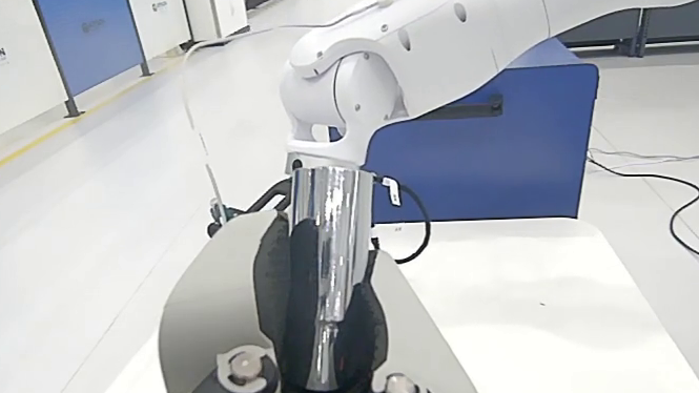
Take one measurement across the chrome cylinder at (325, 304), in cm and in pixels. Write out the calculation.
Actual span ~ 5.6 cm
Opposite edges: (321, 390), (333, 166)
Apparent span = sqrt((333 - 321)**2 + (390 - 166)**2) = 224 px
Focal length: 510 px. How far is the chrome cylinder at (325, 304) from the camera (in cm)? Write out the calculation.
Distance = focal length * actual span / apparent span = 510 * 5.6 / 224 = 12.8 cm
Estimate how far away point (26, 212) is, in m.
2.64
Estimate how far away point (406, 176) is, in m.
0.83
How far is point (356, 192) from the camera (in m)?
0.13
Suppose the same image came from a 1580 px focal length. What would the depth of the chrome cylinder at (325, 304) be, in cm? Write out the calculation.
Distance = focal length * actual span / apparent span = 1580 * 5.6 / 224 = 39.5 cm
